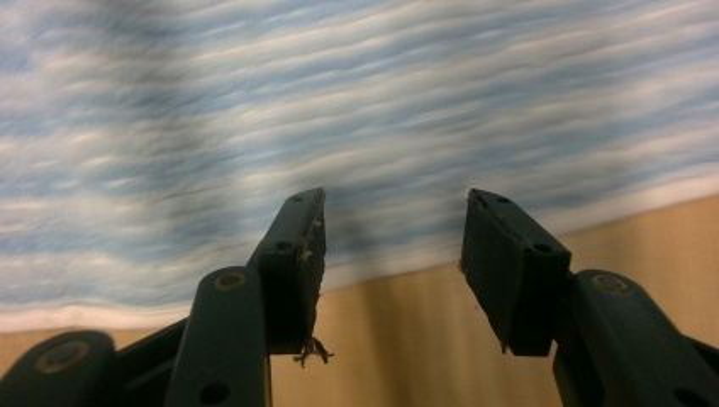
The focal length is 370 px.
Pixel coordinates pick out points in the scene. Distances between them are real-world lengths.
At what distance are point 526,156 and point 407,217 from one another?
0.141 feet

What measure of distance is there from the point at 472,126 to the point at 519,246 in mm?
55

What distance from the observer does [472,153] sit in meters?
0.117

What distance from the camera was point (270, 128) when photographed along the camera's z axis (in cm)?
11.6

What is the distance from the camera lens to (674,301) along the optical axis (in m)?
0.126

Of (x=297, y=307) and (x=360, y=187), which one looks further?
(x=360, y=187)

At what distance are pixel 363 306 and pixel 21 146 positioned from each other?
0.122 meters

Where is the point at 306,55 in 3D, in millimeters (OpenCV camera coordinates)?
(-16, -45, 113)

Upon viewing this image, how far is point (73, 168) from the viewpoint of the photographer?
0.120 metres

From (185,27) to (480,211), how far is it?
0.333ft

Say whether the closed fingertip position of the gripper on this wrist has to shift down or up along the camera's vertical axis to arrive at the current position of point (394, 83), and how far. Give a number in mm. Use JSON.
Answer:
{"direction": "up", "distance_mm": 43}

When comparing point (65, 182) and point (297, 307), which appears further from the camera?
point (65, 182)

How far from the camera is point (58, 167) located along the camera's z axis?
4.70 inches

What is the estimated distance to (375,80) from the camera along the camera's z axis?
0.113 meters

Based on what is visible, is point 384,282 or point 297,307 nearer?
point 297,307

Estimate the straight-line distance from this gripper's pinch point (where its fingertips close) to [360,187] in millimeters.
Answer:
15

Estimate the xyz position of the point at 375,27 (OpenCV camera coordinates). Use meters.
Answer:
(0.005, -0.053, 0.112)

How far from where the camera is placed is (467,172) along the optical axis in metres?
0.118

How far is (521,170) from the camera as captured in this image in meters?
0.119

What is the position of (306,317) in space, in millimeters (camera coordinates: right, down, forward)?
(-11, 23, 74)

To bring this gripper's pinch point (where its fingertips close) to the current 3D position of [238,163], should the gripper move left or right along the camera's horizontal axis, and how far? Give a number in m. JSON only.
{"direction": "left", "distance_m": 0.048}

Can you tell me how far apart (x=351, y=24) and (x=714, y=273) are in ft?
0.478

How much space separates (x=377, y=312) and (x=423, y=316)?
0.052 feet

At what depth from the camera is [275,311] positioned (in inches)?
2.86

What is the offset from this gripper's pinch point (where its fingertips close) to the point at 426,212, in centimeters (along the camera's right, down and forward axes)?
(1.3, -0.3, 0.7)
